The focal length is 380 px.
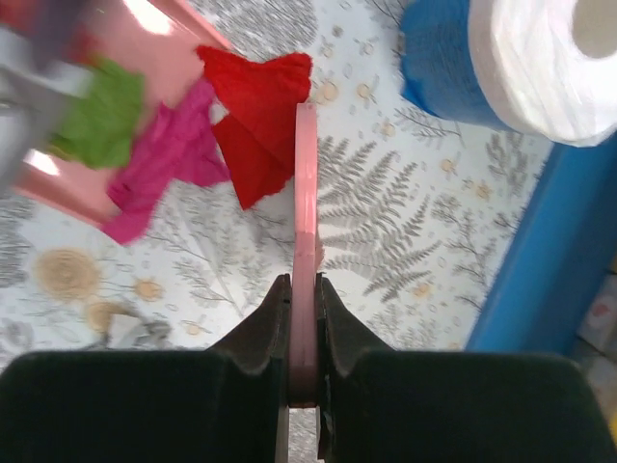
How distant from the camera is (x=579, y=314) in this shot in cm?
36.0

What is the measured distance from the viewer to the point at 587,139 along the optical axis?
7.46 inches

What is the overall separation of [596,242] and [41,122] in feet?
1.326

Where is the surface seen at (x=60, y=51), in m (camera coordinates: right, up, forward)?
(-0.058, 0.043, 0.088)

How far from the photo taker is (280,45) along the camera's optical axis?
9.45 inches

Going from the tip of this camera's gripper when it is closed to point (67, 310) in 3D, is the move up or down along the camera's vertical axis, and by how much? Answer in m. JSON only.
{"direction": "down", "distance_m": 0.035}

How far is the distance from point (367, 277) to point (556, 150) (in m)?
0.183

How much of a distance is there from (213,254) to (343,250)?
10.0 centimetres

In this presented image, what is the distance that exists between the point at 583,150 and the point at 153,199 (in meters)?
0.330

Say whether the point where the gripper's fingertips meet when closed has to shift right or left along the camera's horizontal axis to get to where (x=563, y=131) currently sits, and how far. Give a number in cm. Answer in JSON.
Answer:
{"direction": "right", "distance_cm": 12.7}

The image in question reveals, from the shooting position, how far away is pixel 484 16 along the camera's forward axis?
0.536ft

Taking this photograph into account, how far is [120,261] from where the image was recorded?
269 millimetres

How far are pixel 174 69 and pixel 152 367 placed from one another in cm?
23.7

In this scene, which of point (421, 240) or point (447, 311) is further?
point (447, 311)

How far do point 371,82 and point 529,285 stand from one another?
0.230 metres

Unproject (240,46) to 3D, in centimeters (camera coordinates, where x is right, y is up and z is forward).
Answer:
(-4.3, 11.8, 23.6)

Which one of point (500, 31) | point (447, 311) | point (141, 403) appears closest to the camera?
point (141, 403)

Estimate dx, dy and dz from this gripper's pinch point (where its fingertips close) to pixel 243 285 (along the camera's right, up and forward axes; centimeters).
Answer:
(-4.9, -1.9, 14.5)

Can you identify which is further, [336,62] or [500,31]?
[336,62]

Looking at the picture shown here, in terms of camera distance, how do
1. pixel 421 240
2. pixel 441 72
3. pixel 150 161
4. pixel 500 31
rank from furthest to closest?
1. pixel 421 240
2. pixel 150 161
3. pixel 441 72
4. pixel 500 31

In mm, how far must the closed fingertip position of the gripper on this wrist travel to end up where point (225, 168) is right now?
136

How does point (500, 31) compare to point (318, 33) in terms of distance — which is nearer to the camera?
point (500, 31)

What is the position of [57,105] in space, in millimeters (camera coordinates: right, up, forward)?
(-69, 36, 102)

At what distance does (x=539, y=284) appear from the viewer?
0.339 m

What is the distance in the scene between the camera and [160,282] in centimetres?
28.0

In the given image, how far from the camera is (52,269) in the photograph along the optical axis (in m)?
0.261

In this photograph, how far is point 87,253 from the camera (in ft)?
0.860
